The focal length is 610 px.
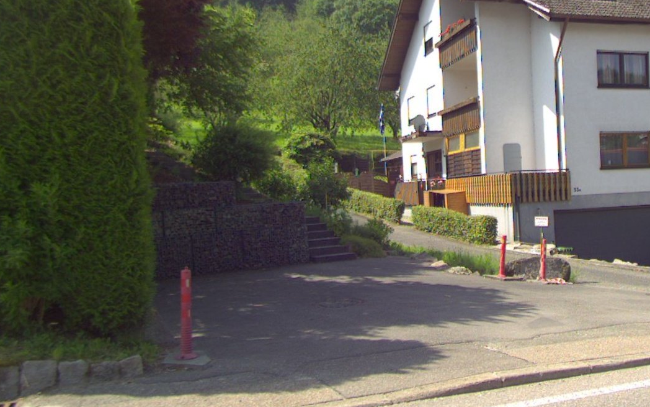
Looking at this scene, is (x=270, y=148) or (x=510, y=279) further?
(x=270, y=148)

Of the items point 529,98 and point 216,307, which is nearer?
point 216,307

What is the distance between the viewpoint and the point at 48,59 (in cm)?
587

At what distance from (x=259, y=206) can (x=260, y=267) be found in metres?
1.48

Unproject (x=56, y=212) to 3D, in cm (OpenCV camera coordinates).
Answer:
(-232, 8, 590)

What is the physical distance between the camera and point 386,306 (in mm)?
7862

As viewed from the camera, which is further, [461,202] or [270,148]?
[461,202]

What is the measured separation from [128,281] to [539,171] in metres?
16.5

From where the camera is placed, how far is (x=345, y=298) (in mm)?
8821

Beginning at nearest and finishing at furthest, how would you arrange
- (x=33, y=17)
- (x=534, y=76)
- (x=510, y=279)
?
(x=33, y=17), (x=510, y=279), (x=534, y=76)

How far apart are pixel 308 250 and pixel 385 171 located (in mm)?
28779

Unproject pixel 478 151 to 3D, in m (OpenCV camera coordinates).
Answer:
(5.66, -1.85, 21.92)

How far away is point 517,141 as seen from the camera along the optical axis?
21.9 m

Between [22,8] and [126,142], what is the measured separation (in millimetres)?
1351

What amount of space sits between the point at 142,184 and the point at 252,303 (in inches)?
109

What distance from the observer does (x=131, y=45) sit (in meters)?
6.31

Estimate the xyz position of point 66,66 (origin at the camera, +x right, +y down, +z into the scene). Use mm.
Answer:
(-2246, -1170, 5932)

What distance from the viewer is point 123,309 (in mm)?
6133

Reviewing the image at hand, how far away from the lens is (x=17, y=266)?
560 cm

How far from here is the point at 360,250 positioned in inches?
562

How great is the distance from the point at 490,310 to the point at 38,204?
500cm

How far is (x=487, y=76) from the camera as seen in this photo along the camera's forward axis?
2177cm

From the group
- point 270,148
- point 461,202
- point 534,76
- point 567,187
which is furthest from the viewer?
point 461,202
